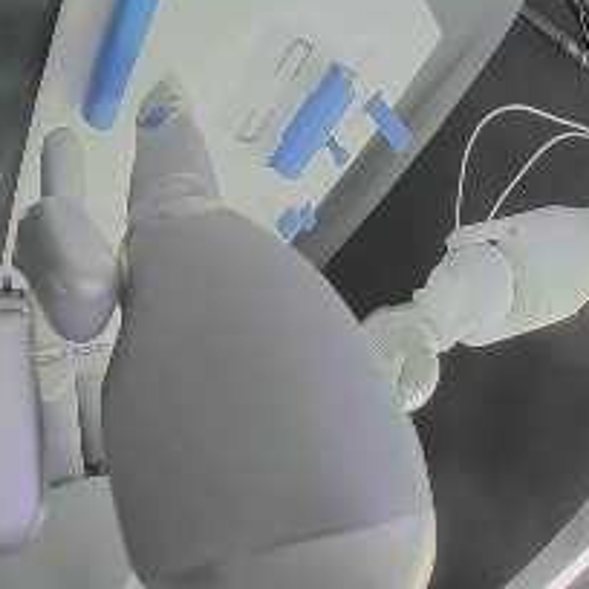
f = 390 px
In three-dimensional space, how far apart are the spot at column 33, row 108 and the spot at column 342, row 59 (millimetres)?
204
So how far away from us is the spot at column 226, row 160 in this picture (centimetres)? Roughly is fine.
24
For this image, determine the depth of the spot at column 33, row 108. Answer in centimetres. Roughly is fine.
11
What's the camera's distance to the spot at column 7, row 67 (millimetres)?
94
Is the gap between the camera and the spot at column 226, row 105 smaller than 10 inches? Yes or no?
Yes.
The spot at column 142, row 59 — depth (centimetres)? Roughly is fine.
13
